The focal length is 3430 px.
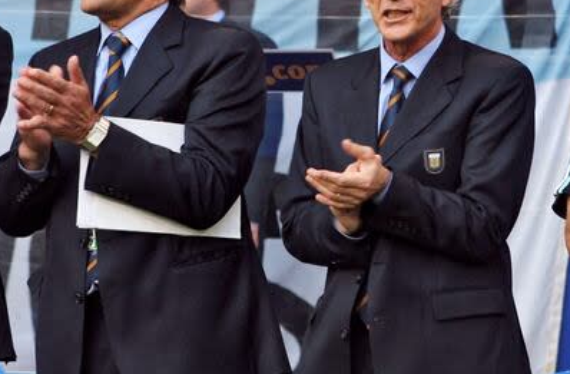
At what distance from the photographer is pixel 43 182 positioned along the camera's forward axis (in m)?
7.95

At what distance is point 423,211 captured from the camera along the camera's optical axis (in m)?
7.44

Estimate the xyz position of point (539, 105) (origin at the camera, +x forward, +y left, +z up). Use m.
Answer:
(11.31, -0.84, 0.27)

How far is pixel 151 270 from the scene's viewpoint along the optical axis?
310 inches

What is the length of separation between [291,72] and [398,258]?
3446 mm

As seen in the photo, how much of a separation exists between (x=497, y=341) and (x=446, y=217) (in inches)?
13.8

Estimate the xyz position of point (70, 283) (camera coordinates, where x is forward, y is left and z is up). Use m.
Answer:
(7.95, 0.50, -0.22)

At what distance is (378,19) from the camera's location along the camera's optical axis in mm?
8033

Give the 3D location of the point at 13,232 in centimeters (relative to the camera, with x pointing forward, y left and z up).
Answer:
(826, 65, -11)

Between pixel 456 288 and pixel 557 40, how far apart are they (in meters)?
3.62

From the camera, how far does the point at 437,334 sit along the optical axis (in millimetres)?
7602

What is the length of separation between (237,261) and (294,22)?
126 inches

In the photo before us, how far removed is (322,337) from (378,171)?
62cm

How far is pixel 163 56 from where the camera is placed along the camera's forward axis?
8.14m

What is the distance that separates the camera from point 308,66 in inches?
435

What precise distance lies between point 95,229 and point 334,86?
2.22ft

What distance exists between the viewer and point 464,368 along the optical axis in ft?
24.8

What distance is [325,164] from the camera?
316 inches
